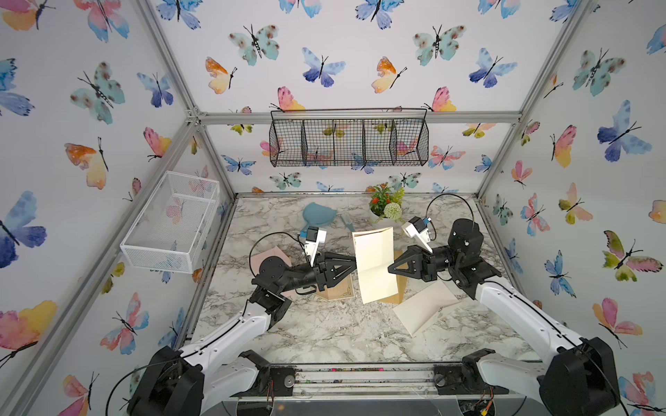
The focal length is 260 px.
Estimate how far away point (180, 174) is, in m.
0.75
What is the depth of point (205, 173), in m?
1.07
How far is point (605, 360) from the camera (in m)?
0.41
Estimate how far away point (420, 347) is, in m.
0.82
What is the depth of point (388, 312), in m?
0.89
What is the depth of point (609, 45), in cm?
76.9
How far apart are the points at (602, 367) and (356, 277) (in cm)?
44.1
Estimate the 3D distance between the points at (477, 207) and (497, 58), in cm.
59.7
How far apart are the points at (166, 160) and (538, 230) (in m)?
1.23
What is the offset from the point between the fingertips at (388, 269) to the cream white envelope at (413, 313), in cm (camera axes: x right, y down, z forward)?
12.7, 19.2, 24.1
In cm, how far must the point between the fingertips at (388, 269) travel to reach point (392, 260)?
2.7
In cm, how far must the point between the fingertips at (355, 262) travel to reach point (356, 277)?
4.1
